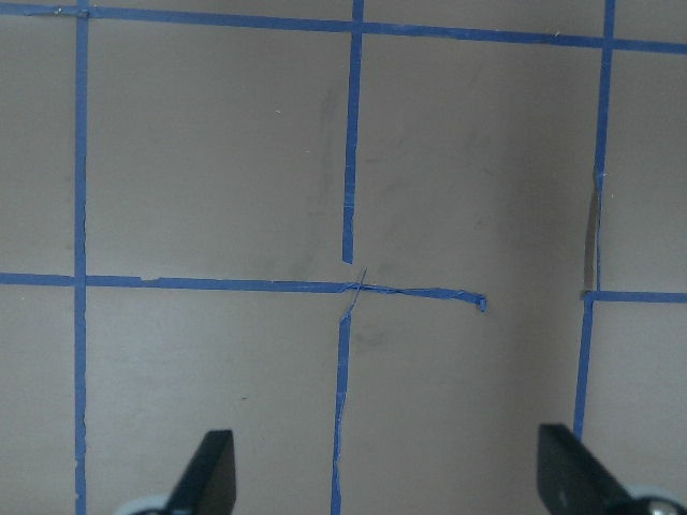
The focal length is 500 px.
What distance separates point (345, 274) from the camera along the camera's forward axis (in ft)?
1.563

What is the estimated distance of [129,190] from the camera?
0.458 meters

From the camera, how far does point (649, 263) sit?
49.1cm

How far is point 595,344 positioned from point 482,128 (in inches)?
9.53

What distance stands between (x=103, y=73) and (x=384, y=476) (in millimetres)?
465

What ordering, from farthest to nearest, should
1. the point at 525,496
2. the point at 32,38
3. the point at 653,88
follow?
the point at 525,496
the point at 653,88
the point at 32,38

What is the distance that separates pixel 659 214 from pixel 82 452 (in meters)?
0.607

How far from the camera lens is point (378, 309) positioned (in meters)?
0.481

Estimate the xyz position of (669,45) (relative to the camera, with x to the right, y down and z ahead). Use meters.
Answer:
(0.309, -0.202, 0.473)

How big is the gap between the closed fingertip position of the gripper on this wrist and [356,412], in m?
0.343

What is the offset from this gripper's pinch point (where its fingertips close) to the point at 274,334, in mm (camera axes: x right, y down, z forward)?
(-80, 16, 318)

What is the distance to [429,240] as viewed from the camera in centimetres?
47.8

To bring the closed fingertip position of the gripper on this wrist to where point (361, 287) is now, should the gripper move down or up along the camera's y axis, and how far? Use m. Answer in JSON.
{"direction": "up", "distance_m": 0.029}

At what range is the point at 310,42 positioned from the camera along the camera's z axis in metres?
0.455

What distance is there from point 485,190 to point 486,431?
240mm

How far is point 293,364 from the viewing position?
482mm

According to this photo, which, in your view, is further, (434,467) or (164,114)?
(434,467)

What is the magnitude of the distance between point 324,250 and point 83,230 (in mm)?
223

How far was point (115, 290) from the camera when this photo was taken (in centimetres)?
46.7

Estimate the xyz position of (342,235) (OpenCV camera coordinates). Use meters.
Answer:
(-0.003, -0.021, 0.473)

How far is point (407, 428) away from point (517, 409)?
0.112m

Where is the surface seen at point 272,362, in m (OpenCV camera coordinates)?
(-0.071, 0.101, 0.481)

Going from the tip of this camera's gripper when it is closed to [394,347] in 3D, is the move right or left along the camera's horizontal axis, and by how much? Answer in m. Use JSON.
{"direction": "right", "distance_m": 0.036}

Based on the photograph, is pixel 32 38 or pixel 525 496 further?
pixel 525 496

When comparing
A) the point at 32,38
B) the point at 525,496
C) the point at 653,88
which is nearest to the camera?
the point at 32,38

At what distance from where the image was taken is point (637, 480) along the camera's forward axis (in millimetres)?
512

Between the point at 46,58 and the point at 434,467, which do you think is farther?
the point at 434,467
